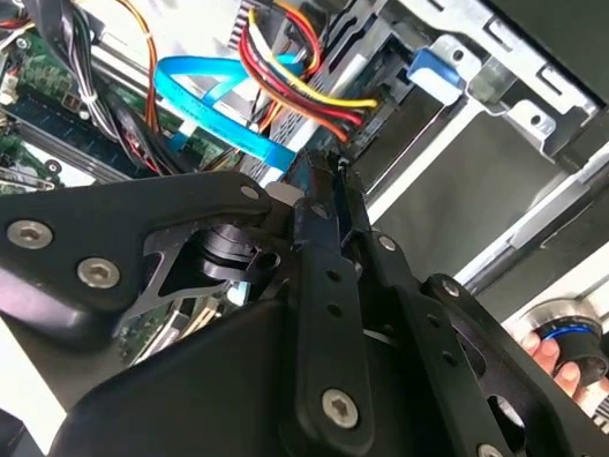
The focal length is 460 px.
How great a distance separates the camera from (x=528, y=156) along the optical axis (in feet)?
0.64

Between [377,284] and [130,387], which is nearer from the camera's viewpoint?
[130,387]

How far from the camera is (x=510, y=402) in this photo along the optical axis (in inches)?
3.95

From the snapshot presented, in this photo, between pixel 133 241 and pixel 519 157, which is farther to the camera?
pixel 519 157

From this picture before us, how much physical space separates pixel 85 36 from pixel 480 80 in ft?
0.58

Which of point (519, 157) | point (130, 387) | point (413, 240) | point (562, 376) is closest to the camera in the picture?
point (130, 387)

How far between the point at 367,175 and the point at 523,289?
0.07 m

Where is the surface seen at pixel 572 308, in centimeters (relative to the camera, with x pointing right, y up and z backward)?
(23.6, -7.1, -40.9)

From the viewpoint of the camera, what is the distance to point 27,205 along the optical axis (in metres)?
0.07

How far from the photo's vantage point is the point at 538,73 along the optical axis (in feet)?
0.43

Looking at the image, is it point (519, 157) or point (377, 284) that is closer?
point (377, 284)

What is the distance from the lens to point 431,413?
7.5cm

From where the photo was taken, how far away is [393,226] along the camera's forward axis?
283mm

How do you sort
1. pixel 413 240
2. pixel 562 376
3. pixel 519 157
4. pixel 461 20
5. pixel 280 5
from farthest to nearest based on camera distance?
pixel 562 376
pixel 413 240
pixel 519 157
pixel 280 5
pixel 461 20

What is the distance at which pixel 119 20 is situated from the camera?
27.2 cm

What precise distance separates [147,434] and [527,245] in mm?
147

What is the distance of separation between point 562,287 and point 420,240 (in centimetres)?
23.0

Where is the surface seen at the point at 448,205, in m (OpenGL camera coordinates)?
(0.076, 0.012, -0.244)

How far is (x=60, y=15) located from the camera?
0.582 ft

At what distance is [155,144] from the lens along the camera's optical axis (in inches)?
9.63

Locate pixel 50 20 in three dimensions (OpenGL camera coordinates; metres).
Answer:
(-0.102, 0.083, -0.176)

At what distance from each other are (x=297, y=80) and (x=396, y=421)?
4.36 inches

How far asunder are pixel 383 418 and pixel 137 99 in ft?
0.92
